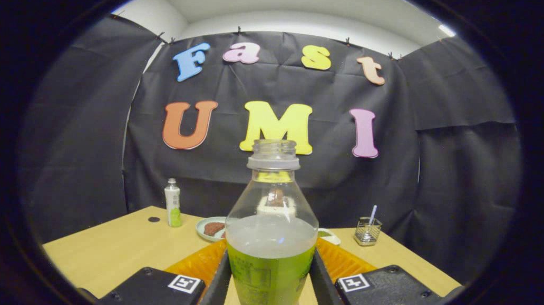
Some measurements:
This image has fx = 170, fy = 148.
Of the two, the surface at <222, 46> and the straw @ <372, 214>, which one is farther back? The surface at <222, 46>
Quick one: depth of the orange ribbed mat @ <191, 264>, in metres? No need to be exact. About 0.08 m
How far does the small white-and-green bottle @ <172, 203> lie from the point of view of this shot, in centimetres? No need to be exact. About 54 cm
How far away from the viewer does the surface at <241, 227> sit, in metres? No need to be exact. About 0.09 m
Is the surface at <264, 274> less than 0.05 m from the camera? No
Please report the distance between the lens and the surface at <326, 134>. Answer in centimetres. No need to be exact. About 81 cm
